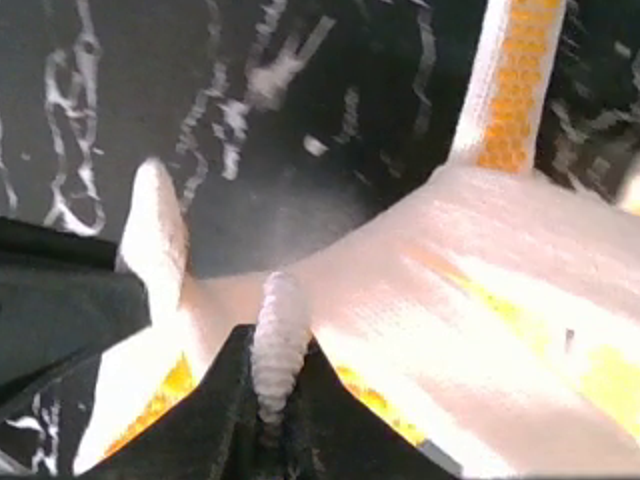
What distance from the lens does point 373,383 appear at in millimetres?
174

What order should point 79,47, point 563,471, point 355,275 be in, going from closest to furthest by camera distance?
point 563,471
point 355,275
point 79,47

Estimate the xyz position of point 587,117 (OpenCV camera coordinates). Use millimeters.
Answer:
(70, -32, 209)

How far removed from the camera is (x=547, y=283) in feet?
0.56

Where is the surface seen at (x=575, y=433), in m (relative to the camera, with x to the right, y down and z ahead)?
(0.053, 0.040, 0.165)

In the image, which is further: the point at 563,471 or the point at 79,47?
the point at 79,47

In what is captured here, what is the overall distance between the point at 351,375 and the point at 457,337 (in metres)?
0.03

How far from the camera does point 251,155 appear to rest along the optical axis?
0.26 meters

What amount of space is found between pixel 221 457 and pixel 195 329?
101mm

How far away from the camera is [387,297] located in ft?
0.58

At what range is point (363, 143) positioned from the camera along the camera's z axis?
241mm

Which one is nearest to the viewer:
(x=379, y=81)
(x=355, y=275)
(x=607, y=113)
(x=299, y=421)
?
(x=299, y=421)

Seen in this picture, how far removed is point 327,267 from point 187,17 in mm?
119

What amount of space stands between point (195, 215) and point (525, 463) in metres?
0.15

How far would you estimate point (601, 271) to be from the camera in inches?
6.69

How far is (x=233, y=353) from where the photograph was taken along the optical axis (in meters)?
0.12

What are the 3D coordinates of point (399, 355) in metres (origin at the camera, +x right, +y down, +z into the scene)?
(0.017, 0.025, 0.172)

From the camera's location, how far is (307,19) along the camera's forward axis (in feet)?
0.79

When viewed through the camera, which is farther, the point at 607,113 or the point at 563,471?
the point at 607,113

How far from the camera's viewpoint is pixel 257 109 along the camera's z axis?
25.5 centimetres

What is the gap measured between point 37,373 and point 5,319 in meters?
0.02

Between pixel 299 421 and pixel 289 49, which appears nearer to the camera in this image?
pixel 299 421

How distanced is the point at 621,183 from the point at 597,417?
0.07 metres
